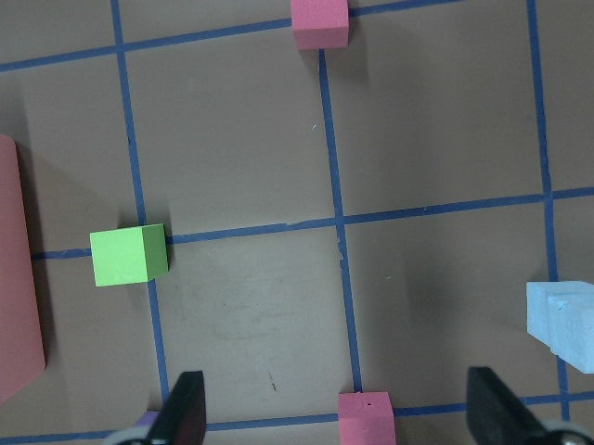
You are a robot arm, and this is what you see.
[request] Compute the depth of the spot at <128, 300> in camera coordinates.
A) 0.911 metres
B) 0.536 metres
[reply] B
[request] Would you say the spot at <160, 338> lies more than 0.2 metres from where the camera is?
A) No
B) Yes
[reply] B
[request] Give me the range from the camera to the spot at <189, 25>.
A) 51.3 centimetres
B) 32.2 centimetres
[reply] A
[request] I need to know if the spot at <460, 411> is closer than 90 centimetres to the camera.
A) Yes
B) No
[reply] A
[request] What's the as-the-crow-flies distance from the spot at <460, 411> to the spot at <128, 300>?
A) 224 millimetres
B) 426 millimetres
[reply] B
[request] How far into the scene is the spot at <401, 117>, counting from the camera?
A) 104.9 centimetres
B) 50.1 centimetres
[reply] B
